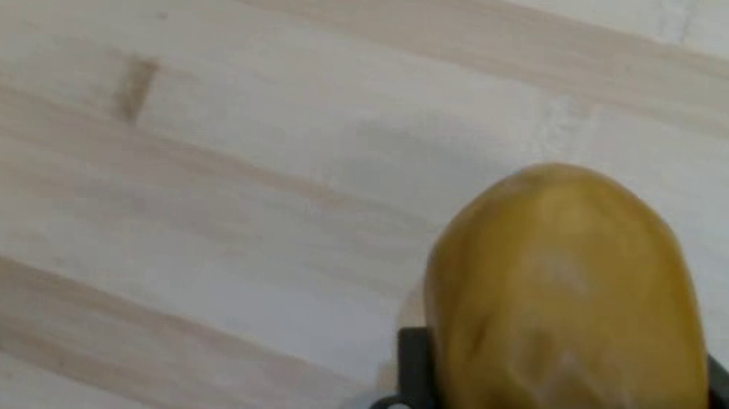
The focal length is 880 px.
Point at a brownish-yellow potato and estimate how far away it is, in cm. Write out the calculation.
Pixel: (563, 315)
Edge pixels: (434, 345), (702, 332)
Size in the image = sqrt((702 - 434)^2 + (345 - 332)^2) = 268 px
Actual size ≈ 4.7 cm
Distance from the camera = focal length * actual size / size in the image = 880 * 4.7 / 268 = 15.4 cm
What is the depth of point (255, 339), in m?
0.24
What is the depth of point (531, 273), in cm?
15.1
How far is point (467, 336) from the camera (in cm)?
15.1
